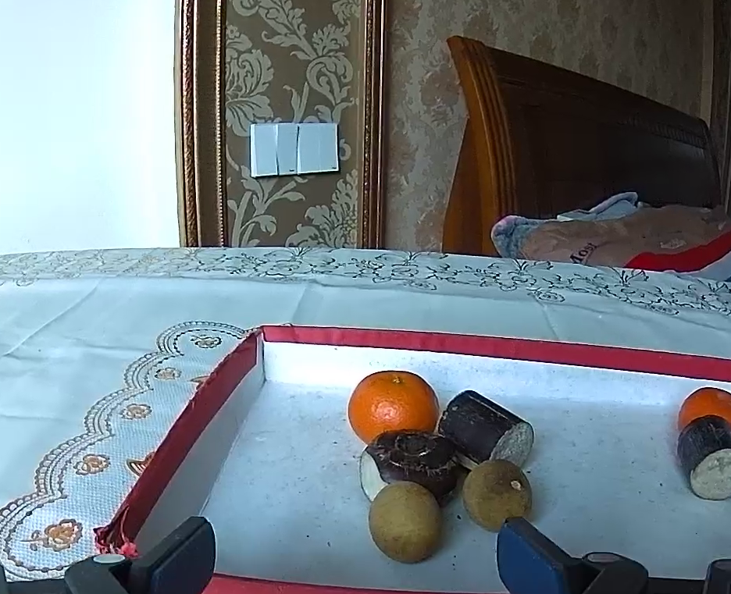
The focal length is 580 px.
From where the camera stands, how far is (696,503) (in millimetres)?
234

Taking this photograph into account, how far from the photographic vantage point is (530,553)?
0.355 feet

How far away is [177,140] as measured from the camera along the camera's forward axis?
0.84 m

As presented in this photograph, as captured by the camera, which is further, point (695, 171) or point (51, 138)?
point (695, 171)

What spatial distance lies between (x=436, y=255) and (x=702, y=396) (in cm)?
39.3

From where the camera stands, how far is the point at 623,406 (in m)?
0.32

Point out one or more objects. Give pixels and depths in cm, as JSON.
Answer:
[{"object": "wooden headboard", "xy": [575, 149], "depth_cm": 146.6}, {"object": "dark cut cylinder", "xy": [486, 428], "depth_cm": 24.4}]

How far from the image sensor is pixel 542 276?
0.60m

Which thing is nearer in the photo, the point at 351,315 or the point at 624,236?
the point at 351,315

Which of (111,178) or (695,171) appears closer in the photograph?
(111,178)

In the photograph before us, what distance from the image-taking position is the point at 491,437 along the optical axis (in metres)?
0.24

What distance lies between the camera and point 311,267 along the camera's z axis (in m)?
0.59

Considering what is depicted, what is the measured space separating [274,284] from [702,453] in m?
0.38

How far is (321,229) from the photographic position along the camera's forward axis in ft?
3.50

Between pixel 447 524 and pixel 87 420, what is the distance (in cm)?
20.2

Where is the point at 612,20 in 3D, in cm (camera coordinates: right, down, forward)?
(81.2, -95.3, 168.1)

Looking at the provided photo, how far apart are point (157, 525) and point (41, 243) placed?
758 mm

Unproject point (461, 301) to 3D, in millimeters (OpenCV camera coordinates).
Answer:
(82, 3, 498)
